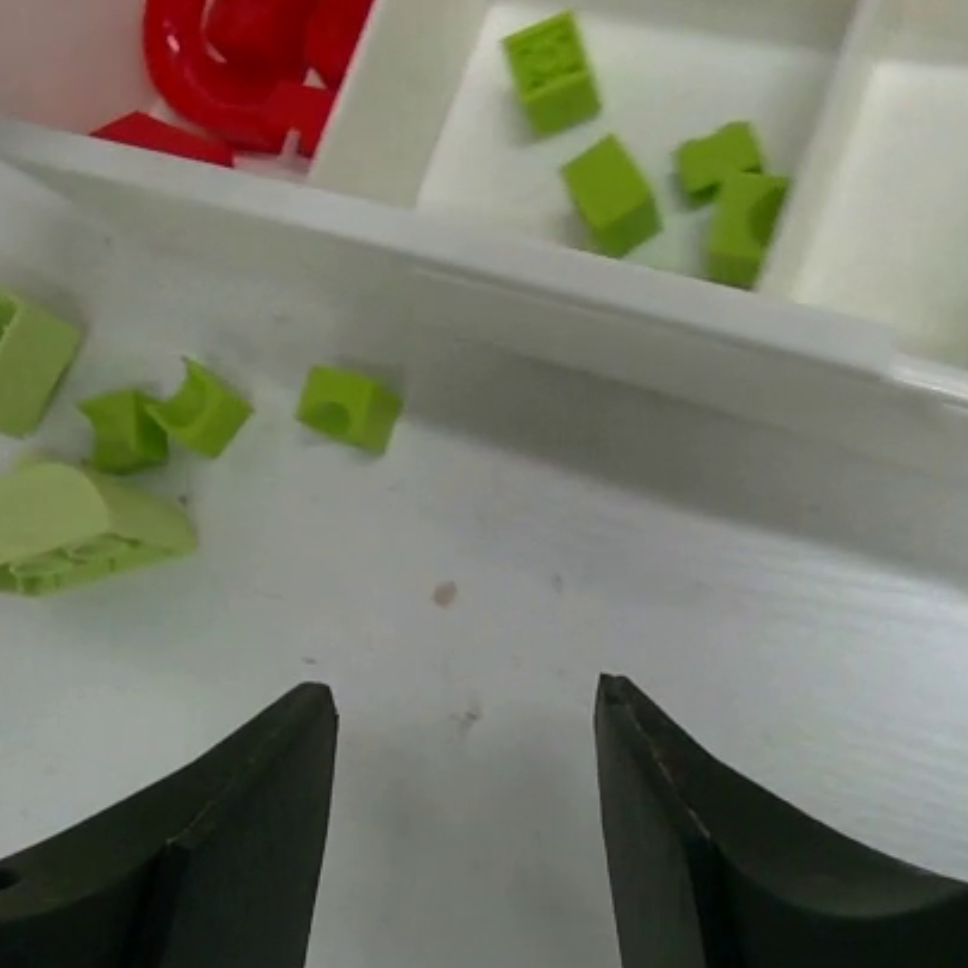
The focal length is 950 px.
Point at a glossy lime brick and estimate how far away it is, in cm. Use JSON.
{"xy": [548, 58], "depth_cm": 19.3}
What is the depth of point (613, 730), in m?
0.127
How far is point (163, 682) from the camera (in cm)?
22.0
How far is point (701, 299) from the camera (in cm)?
13.1
